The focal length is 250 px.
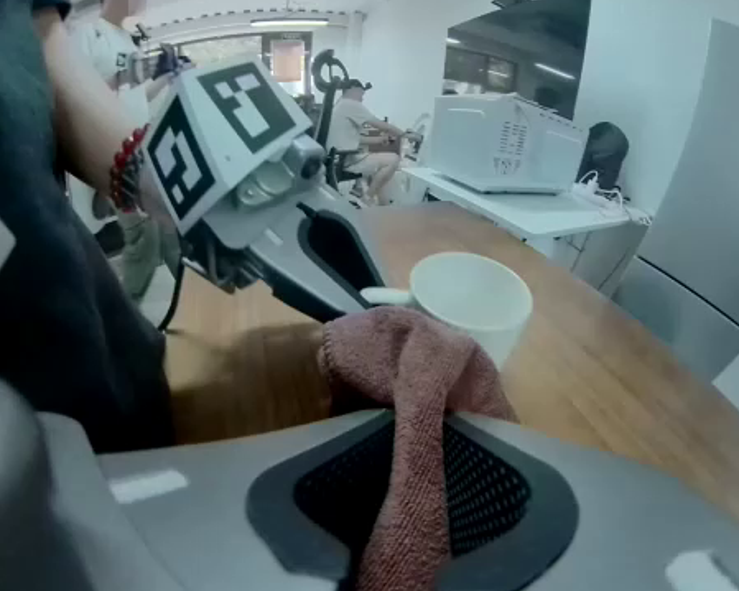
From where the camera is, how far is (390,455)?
0.090m

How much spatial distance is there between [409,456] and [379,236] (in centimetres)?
40.0

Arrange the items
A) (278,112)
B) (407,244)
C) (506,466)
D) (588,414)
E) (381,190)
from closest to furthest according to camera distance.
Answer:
(506,466)
(278,112)
(588,414)
(407,244)
(381,190)

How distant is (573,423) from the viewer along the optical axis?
165 millimetres

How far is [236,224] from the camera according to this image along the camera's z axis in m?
0.135

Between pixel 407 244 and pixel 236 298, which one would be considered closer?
pixel 236 298

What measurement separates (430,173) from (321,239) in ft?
2.405

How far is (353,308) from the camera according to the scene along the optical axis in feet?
0.537

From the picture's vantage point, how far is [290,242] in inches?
6.17

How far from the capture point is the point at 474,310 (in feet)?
0.609

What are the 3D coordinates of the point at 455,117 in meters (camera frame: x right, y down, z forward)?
(0.224, -0.508, 0.581)

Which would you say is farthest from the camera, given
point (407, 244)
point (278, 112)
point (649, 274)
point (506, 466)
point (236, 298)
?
point (649, 274)

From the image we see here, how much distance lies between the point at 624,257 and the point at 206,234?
1.171 m

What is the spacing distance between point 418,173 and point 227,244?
794 mm

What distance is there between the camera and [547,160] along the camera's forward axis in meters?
0.551

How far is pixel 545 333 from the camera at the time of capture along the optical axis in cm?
25.3

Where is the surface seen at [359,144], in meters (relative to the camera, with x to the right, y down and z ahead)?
(-0.116, -1.225, 1.845)

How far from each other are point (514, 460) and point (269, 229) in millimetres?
165

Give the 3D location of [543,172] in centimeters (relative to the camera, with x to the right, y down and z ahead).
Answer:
(51.0, -37.6, 57.7)

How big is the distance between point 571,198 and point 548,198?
0.163 metres

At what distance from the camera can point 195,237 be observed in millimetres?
142

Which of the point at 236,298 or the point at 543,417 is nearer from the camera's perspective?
the point at 543,417

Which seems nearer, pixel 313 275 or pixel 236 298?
pixel 313 275
